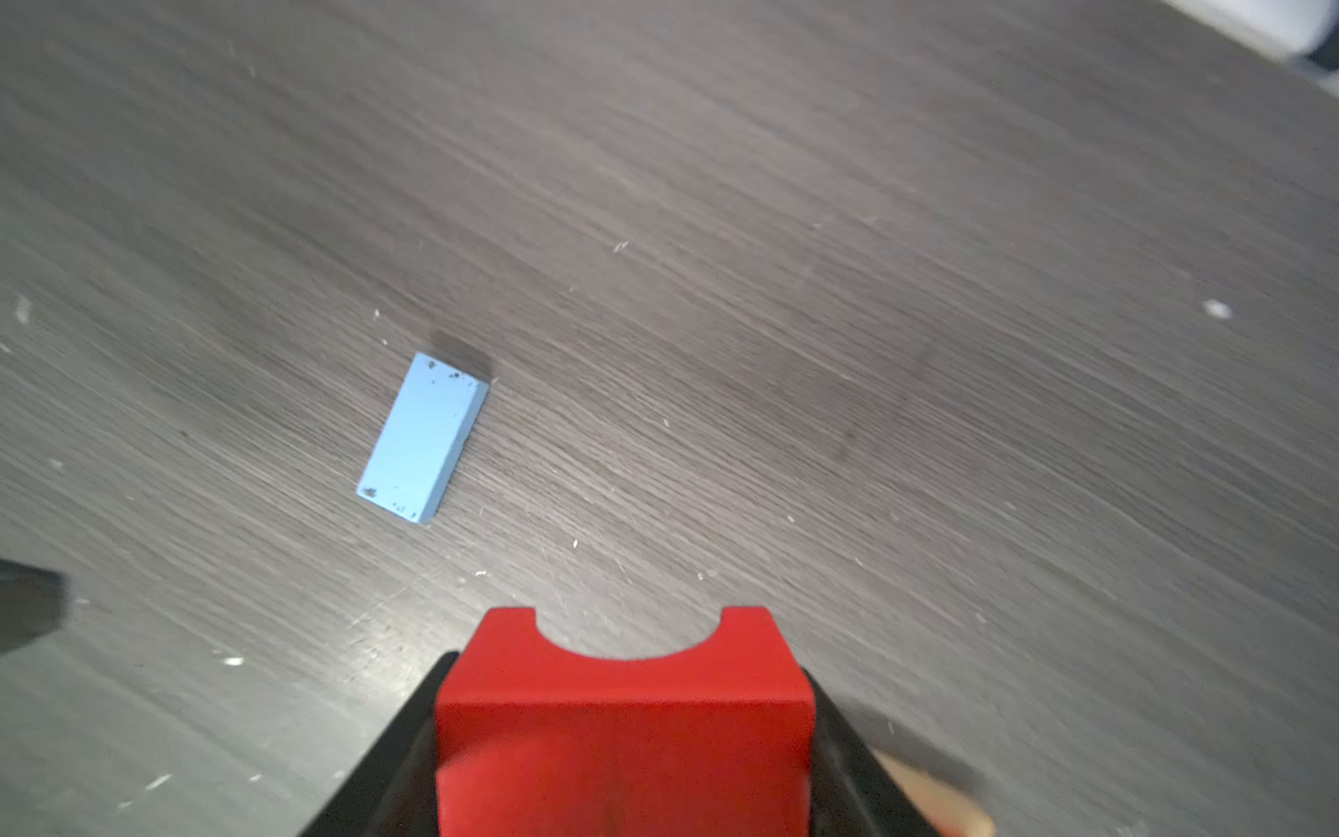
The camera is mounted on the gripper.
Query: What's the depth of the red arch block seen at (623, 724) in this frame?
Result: About 7.2 cm
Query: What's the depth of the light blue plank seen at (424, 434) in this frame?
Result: About 19.4 cm
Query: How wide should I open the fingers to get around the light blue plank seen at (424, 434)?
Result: About 3.3 cm
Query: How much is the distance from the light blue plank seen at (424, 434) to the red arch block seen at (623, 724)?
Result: About 15.6 cm
